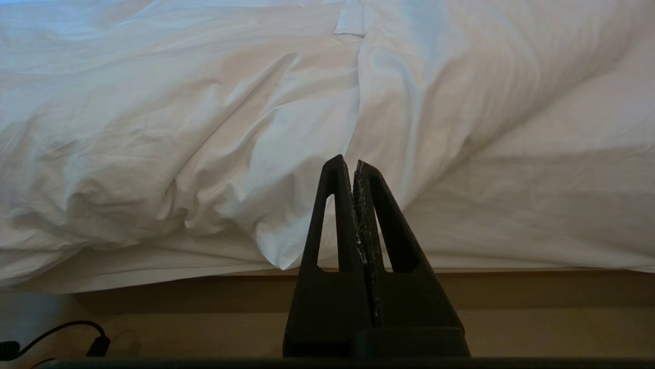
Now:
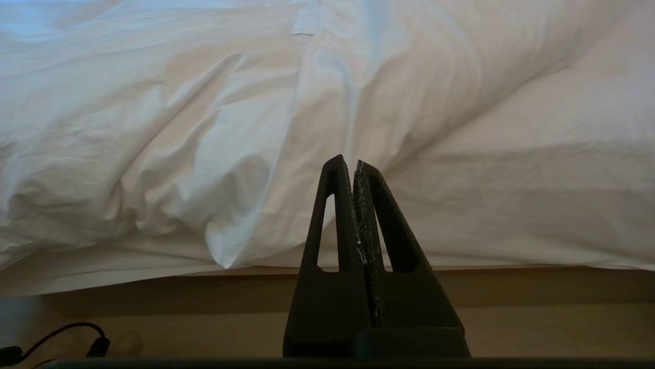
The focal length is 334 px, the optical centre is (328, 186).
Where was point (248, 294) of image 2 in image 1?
[276, 293]
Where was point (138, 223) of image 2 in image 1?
[187, 223]
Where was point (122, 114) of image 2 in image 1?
[179, 113]
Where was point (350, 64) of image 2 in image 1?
[409, 65]
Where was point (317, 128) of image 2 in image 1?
[380, 130]
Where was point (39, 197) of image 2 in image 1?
[96, 196]
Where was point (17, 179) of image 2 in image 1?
[77, 178]
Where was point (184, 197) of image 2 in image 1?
[239, 197]
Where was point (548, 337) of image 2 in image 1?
[578, 340]
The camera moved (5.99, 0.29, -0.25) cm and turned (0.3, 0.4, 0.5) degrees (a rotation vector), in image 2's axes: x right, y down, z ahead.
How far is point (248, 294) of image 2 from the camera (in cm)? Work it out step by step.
Same point in image 1: (276, 293)
Lens distortion: small
Without the rotation = (276, 293) rotated by (-0.3, -0.4, -0.5) degrees = (274, 296)
Shift in x = 274 - 248 = 26 px
Pixels from centre = 274 - 328 = -54 px
Depth = (focal length * move right - pixels from centre * move ahead) / shift = (334 * 5.99 - (-54) * (-0.25)) / 26 = (2000.66 - 13.5) / 26 = 1987.16 / 26 = 76.4 cm
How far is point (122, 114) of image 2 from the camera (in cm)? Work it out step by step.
Same point in image 1: (179, 113)
Lens distortion: small
Without the rotation = (179, 113) rotated by (-0.3, -0.4, -0.5) degrees = (176, 116)
Shift in x = 176 - 122 = 54 px
Pixels from centre = 176 - 328 = -152 px
Depth = (focal length * move right - pixels from centre * move ahead) / shift = (334 * 5.99 - (-152) * (-0.25)) / 54 = (2000.66 - 38) / 54 = 1962.66 / 54 = 36.3 cm
